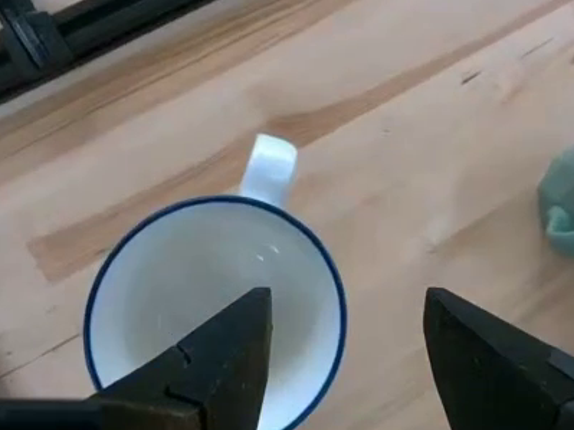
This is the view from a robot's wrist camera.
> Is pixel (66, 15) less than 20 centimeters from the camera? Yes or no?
No.
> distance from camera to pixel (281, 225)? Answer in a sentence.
The distance between the camera and pixel (281, 225) comes out to 15.5 centimeters.
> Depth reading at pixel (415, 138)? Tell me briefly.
Pixel (415, 138) sits 27.3 centimeters from the camera.
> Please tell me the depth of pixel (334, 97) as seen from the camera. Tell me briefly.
The scene depth at pixel (334, 97) is 26.9 centimeters.
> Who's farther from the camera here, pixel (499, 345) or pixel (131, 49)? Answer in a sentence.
Looking at pixel (499, 345) and pixel (131, 49), the one further back is pixel (131, 49).
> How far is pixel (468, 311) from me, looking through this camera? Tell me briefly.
In camera coordinates, pixel (468, 311) has a depth of 8.9 centimeters.
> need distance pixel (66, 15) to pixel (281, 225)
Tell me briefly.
The Euclidean distance from pixel (66, 15) to pixel (281, 225) measures 16.7 centimeters.
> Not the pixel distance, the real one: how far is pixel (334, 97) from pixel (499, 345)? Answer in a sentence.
Pixel (499, 345) lies at a distance from pixel (334, 97) of about 21.5 centimeters.
